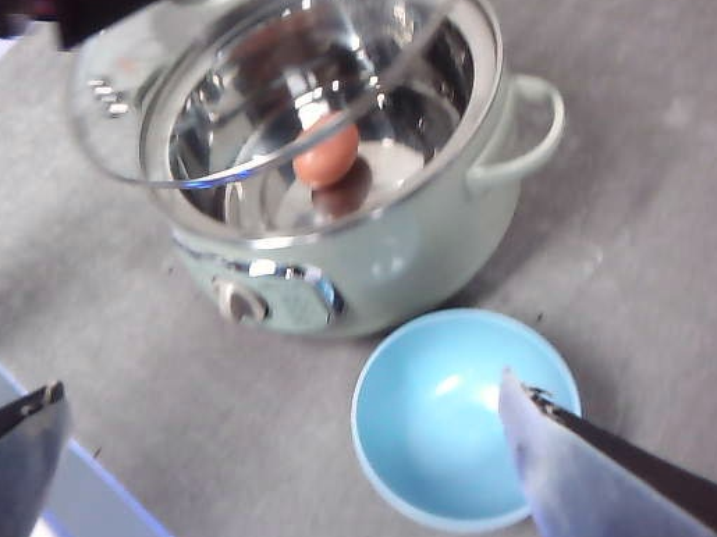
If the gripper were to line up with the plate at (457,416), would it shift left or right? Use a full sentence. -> To center on the plate at (457,416), the arm must translate right.
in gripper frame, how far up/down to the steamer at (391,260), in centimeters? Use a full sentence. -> The up/down offset of the steamer at (391,260) from the tool axis, in the tool frame, is 4.5 centimeters down.
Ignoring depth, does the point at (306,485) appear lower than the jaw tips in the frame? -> Yes.
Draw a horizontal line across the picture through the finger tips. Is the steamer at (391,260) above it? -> Yes.
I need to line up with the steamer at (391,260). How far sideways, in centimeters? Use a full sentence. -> The sideways correction needed to align the end effector with the steamer at (391,260) is 5.7 centimeters to the right.
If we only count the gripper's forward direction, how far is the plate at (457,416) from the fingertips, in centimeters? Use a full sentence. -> Counting only the direction the gripper points, the plate at (457,416) is ahead of the jaw tips by 21.3 centimeters.
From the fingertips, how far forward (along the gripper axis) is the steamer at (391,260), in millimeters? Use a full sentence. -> Depth-wise, along the approach, the steamer at (391,260) lies in front of the fingers by 213 millimeters.
